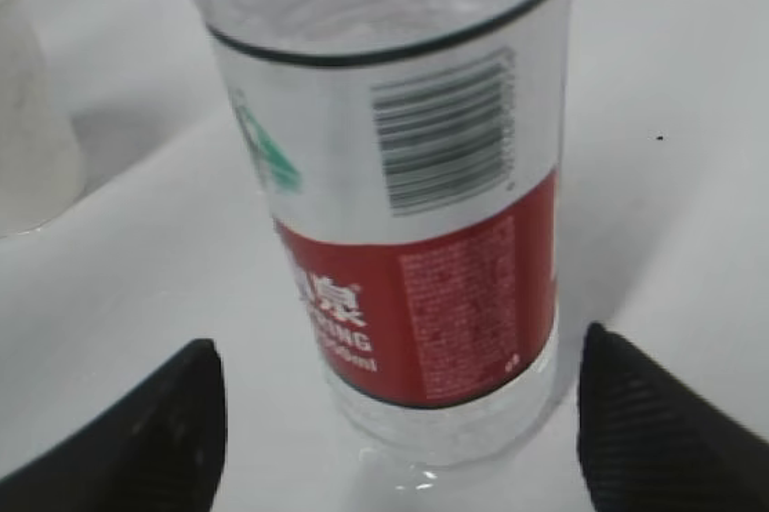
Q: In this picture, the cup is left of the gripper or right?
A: left
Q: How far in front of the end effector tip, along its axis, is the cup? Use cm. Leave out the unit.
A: 14.5
